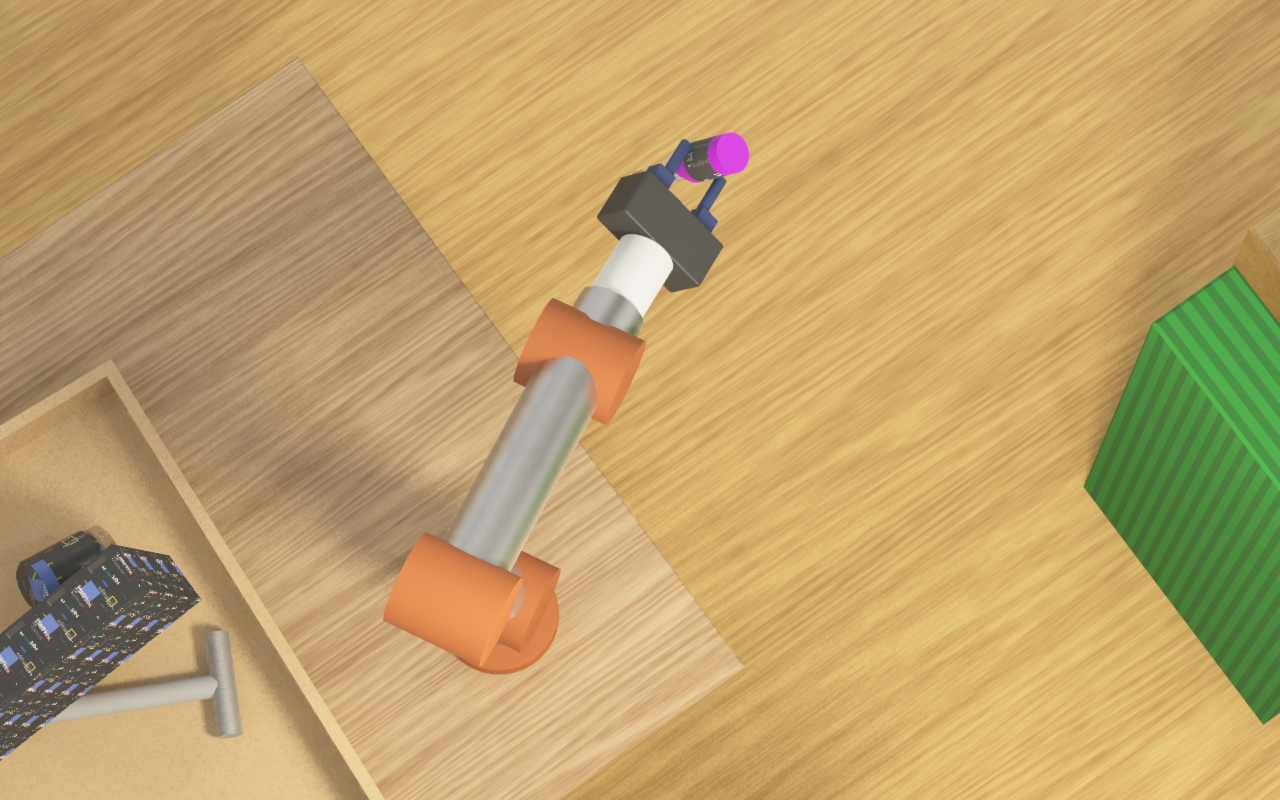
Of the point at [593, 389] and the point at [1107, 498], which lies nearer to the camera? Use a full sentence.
Out of the point at [593, 389] and the point at [1107, 498], closest to the camera is the point at [593, 389].
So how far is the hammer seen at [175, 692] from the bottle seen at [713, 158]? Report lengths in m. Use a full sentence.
The estimated distance from the bottle seen at [713, 158] to the hammer seen at [175, 692] is 0.79 metres.
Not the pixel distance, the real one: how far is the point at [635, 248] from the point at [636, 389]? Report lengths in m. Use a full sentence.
The Euclidean distance from the point at [635, 248] to the point at [636, 389] measures 0.87 metres.
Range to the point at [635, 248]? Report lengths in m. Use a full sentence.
The z-distance from the camera to the point at [635, 248] is 4.91 metres.
